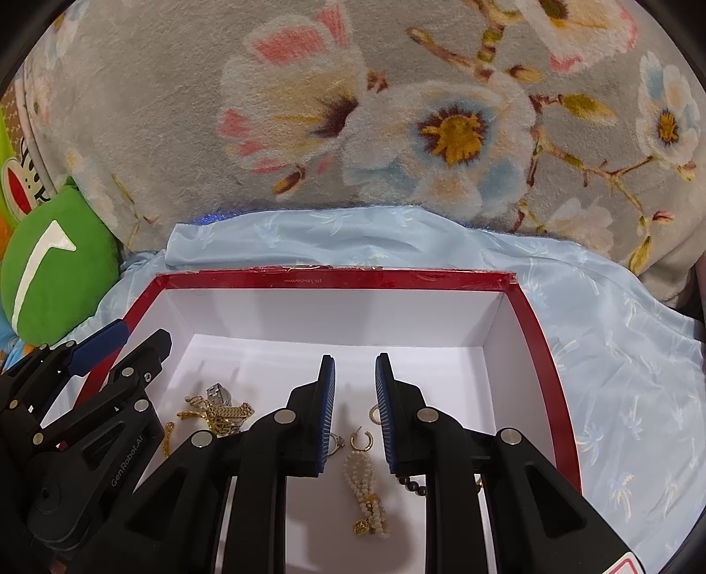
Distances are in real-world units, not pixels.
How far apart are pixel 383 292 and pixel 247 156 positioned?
22.9cm

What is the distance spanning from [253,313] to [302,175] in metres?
0.169

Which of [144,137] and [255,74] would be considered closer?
[255,74]

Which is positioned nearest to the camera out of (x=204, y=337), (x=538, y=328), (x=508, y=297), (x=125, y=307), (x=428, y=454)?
(x=428, y=454)

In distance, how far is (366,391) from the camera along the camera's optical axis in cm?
21.9

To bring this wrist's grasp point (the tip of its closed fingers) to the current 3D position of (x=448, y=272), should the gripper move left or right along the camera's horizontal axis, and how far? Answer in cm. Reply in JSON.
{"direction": "right", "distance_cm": 6.6}

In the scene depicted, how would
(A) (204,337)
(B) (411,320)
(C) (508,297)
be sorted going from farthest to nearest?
(A) (204,337) → (B) (411,320) → (C) (508,297)

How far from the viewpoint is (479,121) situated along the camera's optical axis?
206 mm

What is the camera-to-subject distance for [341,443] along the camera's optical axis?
18.6cm

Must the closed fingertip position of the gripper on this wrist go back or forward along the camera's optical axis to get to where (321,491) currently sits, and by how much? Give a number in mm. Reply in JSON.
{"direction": "forward", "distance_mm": 31}

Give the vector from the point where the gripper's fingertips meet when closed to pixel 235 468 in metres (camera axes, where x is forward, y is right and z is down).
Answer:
(-0.068, -0.035, 0.012)

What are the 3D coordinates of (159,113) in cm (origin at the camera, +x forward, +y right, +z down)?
(21.2, -23.9, -22.4)

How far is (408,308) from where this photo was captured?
21.3cm

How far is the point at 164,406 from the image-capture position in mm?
210

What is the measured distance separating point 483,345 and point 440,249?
10.6cm

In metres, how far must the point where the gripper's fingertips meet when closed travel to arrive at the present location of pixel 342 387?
0.103

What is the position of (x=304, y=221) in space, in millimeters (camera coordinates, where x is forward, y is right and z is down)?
(310, -60, -88)

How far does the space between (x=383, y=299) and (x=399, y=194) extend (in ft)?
0.504

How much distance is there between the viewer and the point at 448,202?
0.966 ft

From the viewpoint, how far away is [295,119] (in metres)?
0.234

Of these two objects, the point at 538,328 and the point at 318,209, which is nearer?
the point at 538,328

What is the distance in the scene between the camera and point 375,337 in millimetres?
242

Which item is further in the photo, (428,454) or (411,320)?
(411,320)

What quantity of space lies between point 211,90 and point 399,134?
21.1 cm

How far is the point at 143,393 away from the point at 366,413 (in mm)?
162

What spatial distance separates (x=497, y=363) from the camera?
196 mm

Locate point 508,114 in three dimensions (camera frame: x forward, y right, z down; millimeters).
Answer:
(191, 151, -179)
